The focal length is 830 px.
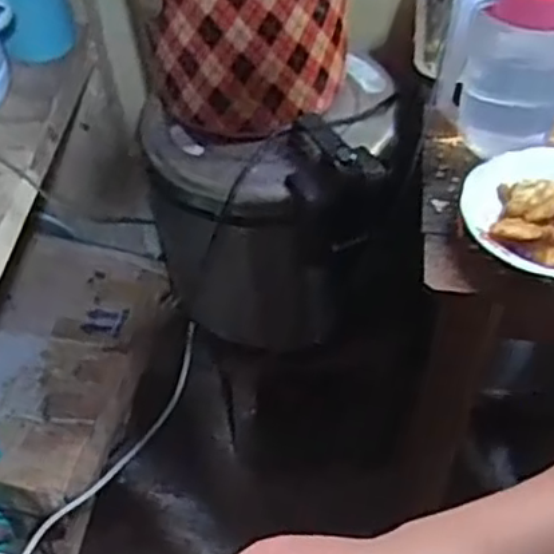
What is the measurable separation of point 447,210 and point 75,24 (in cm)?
62.5

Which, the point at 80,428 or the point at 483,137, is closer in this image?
the point at 483,137

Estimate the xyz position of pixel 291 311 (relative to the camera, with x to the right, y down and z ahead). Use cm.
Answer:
(2.1, 5.2, 122.4)

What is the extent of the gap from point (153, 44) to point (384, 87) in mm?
325

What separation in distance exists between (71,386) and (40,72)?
52.0 cm

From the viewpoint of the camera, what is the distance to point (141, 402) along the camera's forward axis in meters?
1.480

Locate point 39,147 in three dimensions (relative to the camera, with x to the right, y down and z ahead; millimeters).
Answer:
(-319, -169, 1146)

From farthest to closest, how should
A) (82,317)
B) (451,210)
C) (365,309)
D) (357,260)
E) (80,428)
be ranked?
(82,317)
(80,428)
(365,309)
(357,260)
(451,210)

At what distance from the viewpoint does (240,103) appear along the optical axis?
42.72 inches

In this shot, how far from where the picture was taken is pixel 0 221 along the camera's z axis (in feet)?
3.422

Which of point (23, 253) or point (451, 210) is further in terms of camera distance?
point (23, 253)

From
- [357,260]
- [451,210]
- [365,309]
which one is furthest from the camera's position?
[365,309]

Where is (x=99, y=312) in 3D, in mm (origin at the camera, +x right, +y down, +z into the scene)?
(-326, 68, 1527)

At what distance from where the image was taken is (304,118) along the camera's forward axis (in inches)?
42.95

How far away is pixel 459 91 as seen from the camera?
107.4 cm

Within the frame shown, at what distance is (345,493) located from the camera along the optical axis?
5.063 feet

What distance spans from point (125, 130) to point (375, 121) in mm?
518

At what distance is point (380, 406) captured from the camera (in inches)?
56.53

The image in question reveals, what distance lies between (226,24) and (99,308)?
686mm

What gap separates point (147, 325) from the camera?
4.894 feet

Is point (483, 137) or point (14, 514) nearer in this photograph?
point (483, 137)

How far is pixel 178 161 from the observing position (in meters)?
1.110

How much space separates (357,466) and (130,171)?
687 mm
